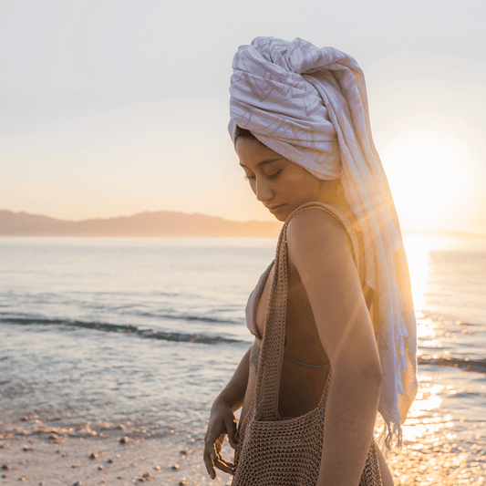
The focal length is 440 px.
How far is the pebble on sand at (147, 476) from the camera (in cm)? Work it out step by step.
Edges: (138, 479), (153, 475)
True size ≈ 16.1 cm
Apparent size = √((153 - 138)² + (479 - 475)²) = 16 px
Distance = focal length · true size / apparent size = 440 · 16.1 / 16 = 442.8 cm
